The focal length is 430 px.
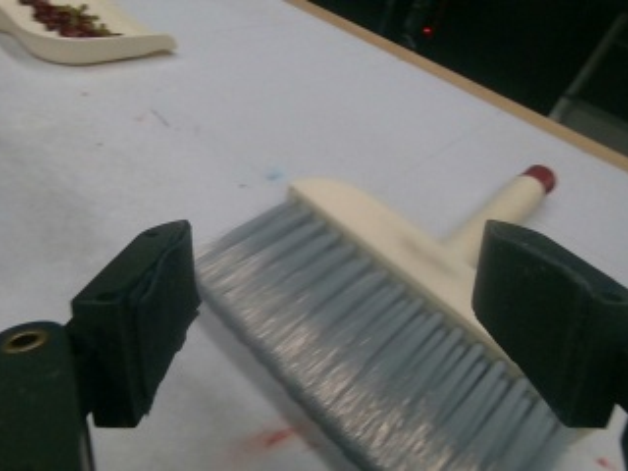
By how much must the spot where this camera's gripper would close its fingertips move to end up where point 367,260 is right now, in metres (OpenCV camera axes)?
(0.021, 0.006, 0.097)

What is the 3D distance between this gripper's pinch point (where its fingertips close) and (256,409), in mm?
76

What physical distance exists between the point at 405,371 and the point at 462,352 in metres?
0.028

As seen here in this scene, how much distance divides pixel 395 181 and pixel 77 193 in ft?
0.610

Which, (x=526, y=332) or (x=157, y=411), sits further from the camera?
(x=157, y=411)

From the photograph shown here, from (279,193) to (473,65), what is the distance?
5.868 feet

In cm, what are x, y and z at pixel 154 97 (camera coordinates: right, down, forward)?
(-10.9, -9.5, 28.7)

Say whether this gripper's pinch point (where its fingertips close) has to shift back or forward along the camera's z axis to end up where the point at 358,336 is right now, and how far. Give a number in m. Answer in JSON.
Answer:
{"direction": "forward", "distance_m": 0.065}

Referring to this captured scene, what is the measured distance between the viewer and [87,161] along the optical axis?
224 millimetres

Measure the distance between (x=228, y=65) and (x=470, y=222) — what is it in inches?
9.15

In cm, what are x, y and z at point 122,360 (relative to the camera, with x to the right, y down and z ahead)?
(-2.9, 1.9, 6.5)

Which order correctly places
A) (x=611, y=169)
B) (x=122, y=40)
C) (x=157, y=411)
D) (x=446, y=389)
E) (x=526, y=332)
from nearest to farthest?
(x=526, y=332), (x=157, y=411), (x=446, y=389), (x=122, y=40), (x=611, y=169)

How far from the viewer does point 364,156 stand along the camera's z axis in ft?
0.966

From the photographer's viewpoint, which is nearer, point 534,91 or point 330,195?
point 330,195

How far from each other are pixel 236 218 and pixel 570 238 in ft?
0.704

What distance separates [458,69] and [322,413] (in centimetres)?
195.0

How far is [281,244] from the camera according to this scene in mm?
208

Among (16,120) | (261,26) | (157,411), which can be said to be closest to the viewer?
(157,411)

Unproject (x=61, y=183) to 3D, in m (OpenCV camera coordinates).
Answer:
(-0.125, -0.026, 0.207)

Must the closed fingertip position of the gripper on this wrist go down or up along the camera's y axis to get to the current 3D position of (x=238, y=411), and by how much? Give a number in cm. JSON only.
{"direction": "down", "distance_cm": 5.7}

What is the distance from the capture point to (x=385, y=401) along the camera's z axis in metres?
0.159

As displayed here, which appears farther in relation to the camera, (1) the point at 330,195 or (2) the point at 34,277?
(1) the point at 330,195

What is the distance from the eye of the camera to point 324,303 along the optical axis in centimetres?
18.8

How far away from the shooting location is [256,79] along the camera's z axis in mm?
343

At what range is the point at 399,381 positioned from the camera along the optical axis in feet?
0.544

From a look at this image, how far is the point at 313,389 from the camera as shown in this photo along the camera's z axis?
0.158 m

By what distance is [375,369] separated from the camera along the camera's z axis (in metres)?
0.171
